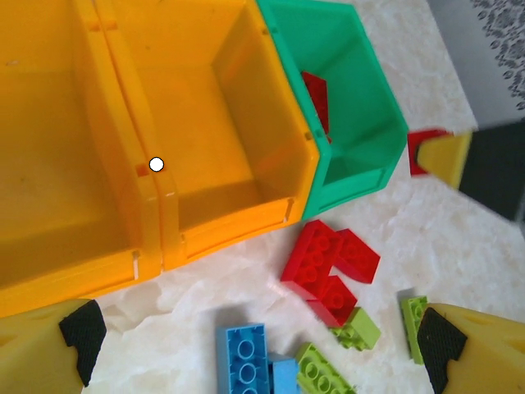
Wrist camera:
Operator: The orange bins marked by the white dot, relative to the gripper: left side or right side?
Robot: Left, no doubt.
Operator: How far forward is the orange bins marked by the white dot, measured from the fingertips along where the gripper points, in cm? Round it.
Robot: Approximately 10 cm.
